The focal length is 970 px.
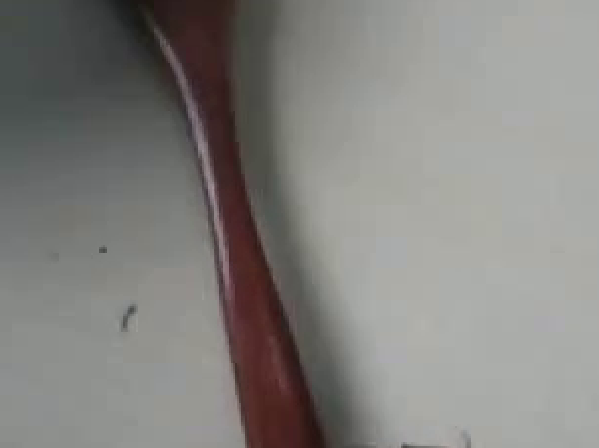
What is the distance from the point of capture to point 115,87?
0.606ft

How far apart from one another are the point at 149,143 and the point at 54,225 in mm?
22

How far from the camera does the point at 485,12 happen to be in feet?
0.636

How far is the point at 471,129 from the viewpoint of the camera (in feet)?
0.622

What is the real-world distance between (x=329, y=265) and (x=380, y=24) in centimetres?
4.9

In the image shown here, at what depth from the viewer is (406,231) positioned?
0.185m

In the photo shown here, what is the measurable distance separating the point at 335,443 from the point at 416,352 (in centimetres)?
2.3

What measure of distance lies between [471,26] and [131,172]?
7.2cm

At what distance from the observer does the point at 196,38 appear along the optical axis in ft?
0.587

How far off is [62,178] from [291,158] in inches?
1.62

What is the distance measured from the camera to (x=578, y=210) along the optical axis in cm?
18.9

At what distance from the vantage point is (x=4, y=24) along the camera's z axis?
0.185 meters

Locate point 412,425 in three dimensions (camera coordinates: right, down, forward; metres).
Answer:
(0.021, 0.038, 0.179)

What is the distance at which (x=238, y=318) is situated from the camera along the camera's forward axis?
0.175m

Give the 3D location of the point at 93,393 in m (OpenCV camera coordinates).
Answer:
(-0.036, 0.030, 0.176)

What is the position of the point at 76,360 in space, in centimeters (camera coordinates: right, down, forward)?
(-3.9, 2.4, 17.6)

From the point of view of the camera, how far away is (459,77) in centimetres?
19.1

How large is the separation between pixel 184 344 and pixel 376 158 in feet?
0.164
